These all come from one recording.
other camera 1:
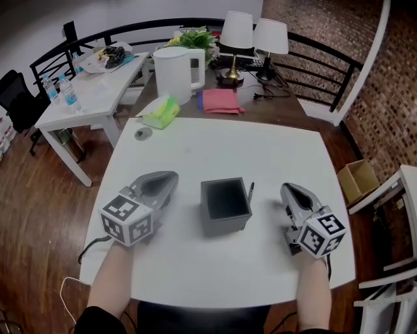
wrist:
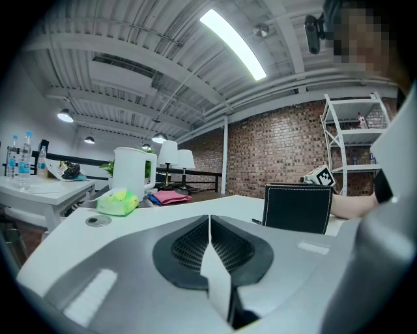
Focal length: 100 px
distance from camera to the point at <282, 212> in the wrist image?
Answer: About 104 mm from the camera.
